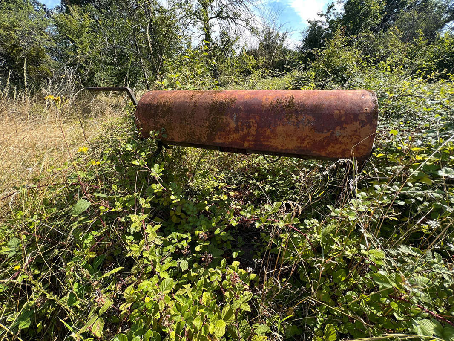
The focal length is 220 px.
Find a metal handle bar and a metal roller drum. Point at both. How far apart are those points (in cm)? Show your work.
Metal handle bar: at (115, 89), depth ~ 168.2 cm
Metal roller drum: at (265, 120), depth ~ 133.7 cm
Difference in the image plane ~ 111.2 cm
Depth difference = 168.2 - 133.7 = 34.5 cm
Total distance = sqrt(difference in the image plane**2 + depth difference**2) = sqrt(111.2**2 + 34.5**2) = 116.4 cm
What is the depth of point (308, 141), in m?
1.288
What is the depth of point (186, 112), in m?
1.488
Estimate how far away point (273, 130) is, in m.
1.328
